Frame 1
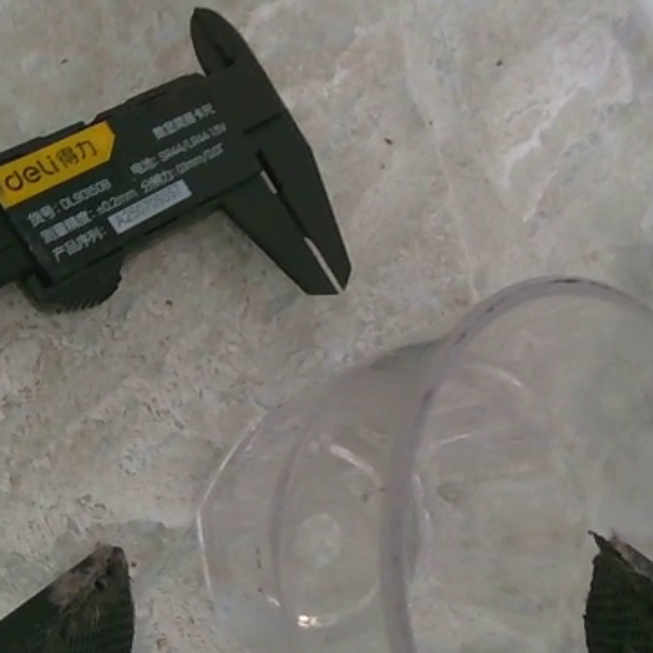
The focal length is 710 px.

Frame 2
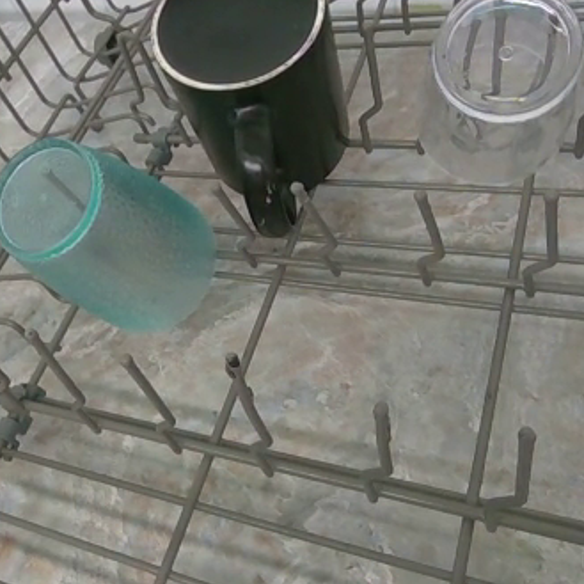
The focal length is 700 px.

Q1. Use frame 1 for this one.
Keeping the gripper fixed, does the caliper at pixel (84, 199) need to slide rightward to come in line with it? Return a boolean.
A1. True

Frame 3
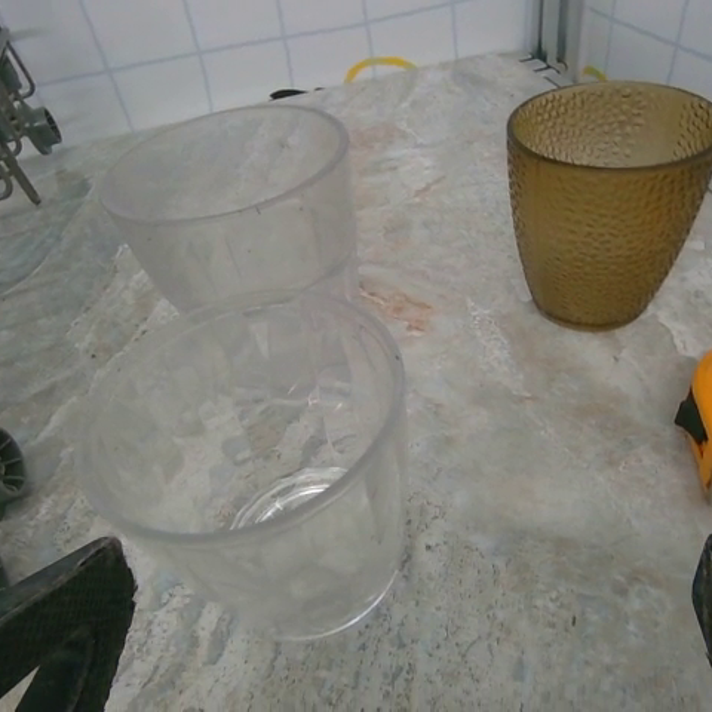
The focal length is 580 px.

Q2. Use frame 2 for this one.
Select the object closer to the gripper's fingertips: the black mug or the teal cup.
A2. The teal cup.

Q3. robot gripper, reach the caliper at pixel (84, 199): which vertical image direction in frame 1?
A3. Up.

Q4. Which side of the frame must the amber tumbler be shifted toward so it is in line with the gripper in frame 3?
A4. Left.

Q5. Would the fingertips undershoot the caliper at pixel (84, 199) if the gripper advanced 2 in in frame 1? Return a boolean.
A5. True

